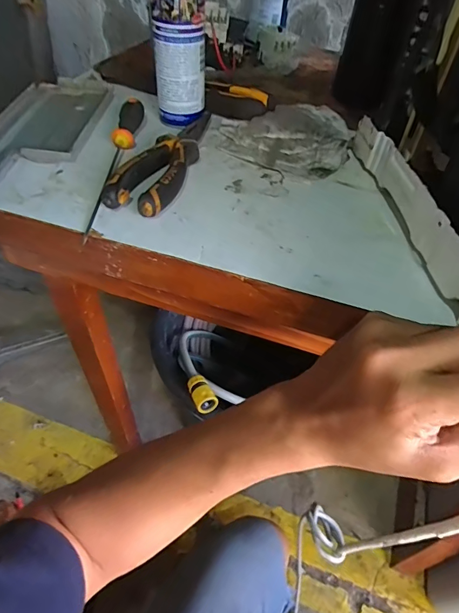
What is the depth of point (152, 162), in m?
0.37
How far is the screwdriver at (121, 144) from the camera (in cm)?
37.3
